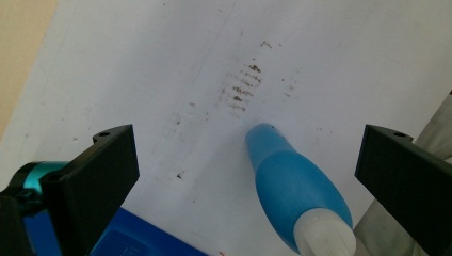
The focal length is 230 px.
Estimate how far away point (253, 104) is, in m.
0.308
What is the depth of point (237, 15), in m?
0.293
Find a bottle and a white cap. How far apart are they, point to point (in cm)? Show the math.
Bottle: pixel (303, 204), depth ≈ 14.7 cm
White cap: pixel (324, 236), depth ≈ 12.7 cm
Difference across the image ≈ 1.2 cm
Depth difference = 14.7 − 12.7 = 2.0 cm
Distance = √(difference across the image² + depth difference²) = √(1.2² + 2.0²) = 2.3 cm
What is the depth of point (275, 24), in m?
0.293
